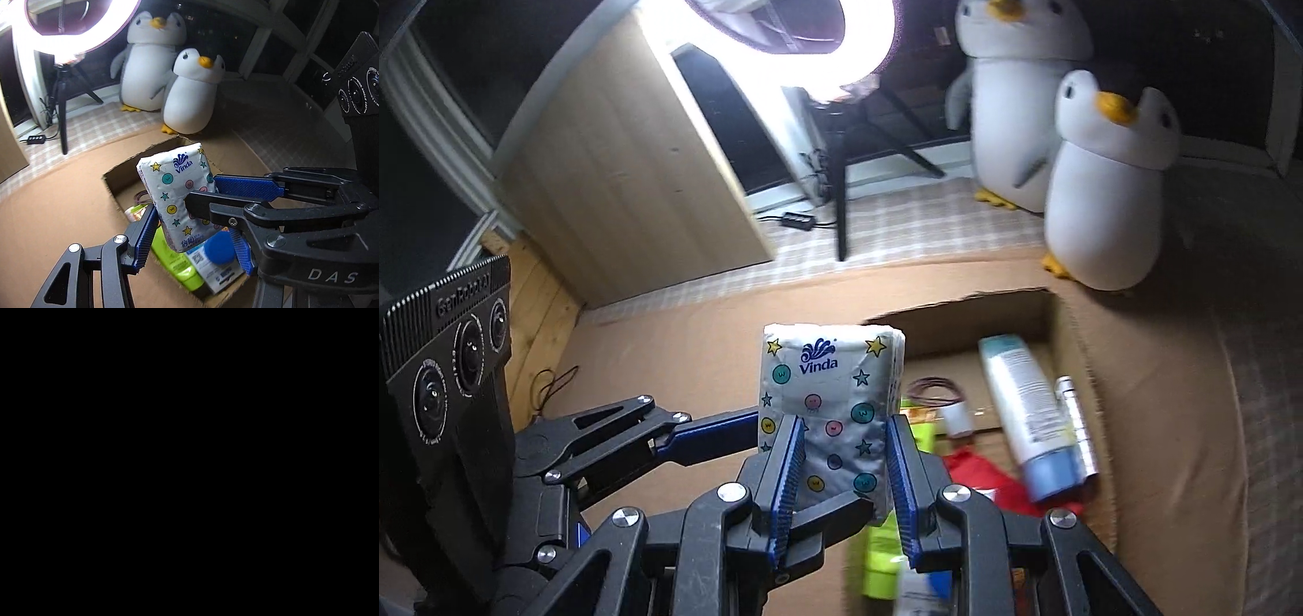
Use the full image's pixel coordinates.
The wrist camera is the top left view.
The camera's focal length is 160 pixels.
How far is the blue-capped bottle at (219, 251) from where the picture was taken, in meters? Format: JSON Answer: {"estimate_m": 0.202}
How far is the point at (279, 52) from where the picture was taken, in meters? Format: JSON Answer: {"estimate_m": 0.894}
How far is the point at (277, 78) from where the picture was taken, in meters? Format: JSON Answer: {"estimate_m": 1.110}
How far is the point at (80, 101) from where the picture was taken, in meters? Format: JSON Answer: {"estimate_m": 0.414}
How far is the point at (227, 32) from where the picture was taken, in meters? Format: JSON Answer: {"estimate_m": 0.564}
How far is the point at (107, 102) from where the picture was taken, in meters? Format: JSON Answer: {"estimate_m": 0.454}
